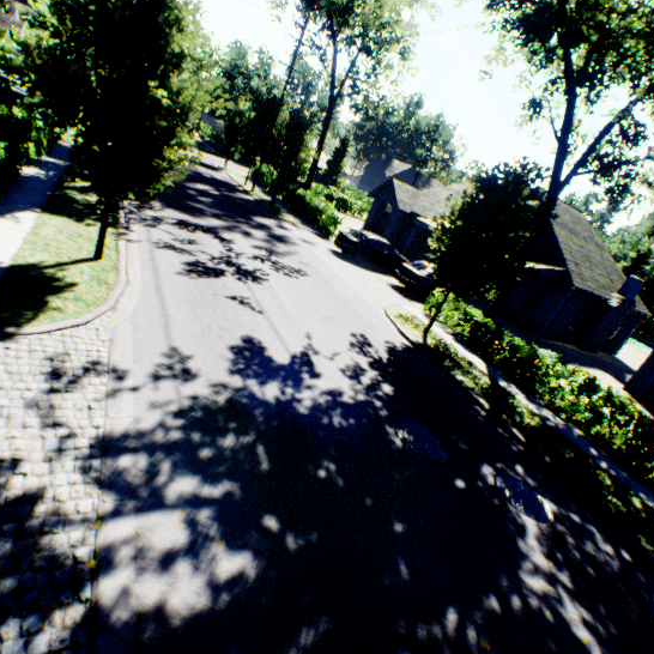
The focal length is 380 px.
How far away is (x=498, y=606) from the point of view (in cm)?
512

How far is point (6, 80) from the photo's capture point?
6.65 metres

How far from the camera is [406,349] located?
40.7 ft

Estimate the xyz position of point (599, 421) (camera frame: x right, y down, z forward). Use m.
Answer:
(7.83, 2.69, 11.37)

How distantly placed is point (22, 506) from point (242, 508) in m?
2.29

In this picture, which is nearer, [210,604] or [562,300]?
[210,604]

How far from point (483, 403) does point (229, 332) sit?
7.07 metres

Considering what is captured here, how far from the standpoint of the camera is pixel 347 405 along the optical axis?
794 cm

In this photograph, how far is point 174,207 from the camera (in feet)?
54.5

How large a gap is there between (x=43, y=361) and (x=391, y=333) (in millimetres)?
9937

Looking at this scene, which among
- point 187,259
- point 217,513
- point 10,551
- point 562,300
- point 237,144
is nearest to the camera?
point 10,551

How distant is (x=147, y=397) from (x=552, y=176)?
51.0ft

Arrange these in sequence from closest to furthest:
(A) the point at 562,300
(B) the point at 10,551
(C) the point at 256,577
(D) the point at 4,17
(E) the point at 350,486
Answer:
1. (B) the point at 10,551
2. (C) the point at 256,577
3. (E) the point at 350,486
4. (A) the point at 562,300
5. (D) the point at 4,17

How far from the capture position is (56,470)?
4.23 metres

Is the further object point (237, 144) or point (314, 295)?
point (237, 144)

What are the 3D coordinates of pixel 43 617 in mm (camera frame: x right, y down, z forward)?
(-2324, 2375, 3120)

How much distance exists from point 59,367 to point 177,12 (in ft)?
22.7

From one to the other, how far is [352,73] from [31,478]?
39.7 meters

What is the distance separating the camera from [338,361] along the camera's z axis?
9.59 meters

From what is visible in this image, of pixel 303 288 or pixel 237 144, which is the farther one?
pixel 237 144

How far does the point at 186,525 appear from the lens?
431cm

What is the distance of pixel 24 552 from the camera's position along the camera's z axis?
3.44 metres

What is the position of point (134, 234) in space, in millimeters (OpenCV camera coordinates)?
(-6085, -2945, 11853)
